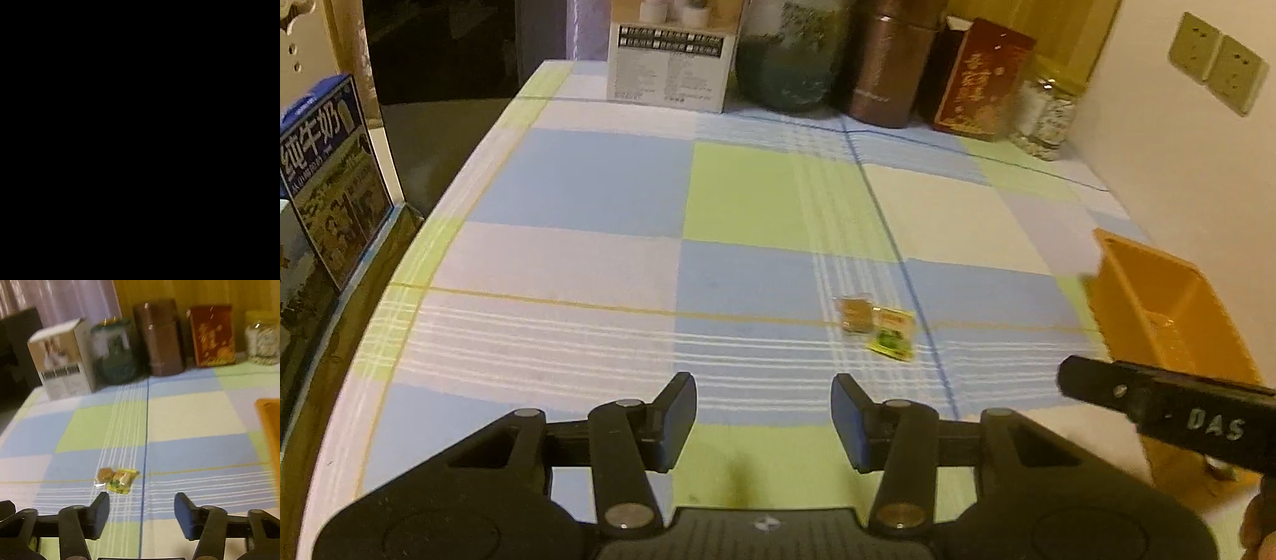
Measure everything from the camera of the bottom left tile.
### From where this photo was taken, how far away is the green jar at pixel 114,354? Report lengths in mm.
Approx. 527 mm

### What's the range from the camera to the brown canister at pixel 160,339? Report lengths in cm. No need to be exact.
Approx. 51 cm

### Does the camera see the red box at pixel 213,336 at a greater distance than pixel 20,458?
Yes

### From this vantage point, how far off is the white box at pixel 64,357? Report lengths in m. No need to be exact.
Approx. 0.51 m

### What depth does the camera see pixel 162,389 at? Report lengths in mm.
Approx. 510 mm

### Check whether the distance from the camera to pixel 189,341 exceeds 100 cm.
No

